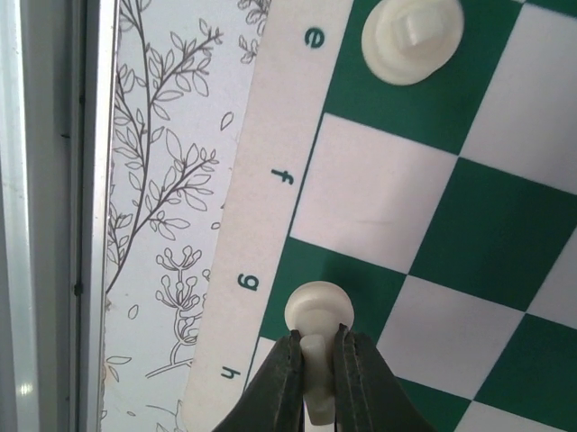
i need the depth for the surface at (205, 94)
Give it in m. 0.107
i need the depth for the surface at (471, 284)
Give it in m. 0.109
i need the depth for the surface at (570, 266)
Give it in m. 0.101
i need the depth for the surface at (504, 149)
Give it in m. 0.095
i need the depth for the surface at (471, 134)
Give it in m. 0.095
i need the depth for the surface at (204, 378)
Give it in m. 0.141
